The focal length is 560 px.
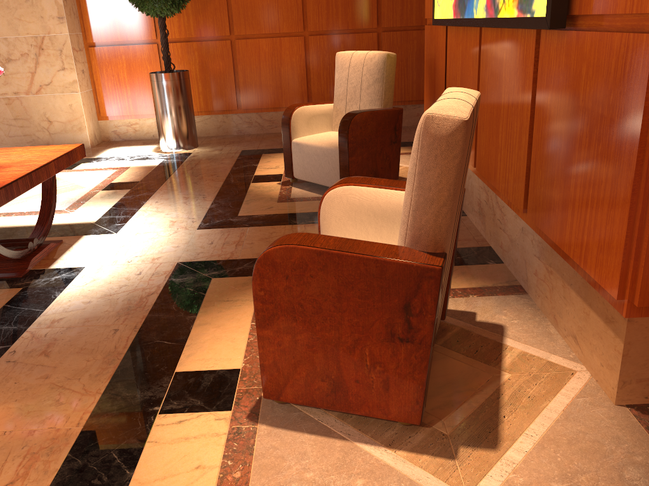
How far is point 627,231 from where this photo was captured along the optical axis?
1590 mm

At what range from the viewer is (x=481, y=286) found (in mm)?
2595

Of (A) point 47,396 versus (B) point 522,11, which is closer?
(A) point 47,396

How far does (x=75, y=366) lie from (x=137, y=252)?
1.14 metres

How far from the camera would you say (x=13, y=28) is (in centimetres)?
574

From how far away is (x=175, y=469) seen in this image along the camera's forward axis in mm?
1611

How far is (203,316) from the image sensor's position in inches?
96.7

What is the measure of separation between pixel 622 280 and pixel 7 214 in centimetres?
394

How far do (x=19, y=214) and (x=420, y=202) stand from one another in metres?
3.47

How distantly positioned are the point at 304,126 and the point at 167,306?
7.00 feet

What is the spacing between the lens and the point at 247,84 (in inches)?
247

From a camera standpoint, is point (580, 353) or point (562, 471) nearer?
point (562, 471)

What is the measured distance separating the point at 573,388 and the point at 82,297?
85.2 inches

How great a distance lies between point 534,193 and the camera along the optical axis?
2.27 meters

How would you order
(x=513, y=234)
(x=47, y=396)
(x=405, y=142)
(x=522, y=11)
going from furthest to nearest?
(x=405, y=142)
(x=513, y=234)
(x=522, y=11)
(x=47, y=396)

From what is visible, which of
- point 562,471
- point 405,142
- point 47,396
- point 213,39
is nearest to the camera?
point 562,471

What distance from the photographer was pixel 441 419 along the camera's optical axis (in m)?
1.76

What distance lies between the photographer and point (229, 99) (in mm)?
6324

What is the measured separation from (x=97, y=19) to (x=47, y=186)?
3.33 metres

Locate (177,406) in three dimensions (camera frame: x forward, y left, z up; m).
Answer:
(1.88, 0.49, -0.62)

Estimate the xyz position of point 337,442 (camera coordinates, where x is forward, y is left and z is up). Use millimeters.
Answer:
(1685, -39, -665)

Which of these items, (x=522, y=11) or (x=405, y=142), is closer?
(x=522, y=11)

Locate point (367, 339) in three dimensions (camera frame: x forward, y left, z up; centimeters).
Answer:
(163, -13, -35)
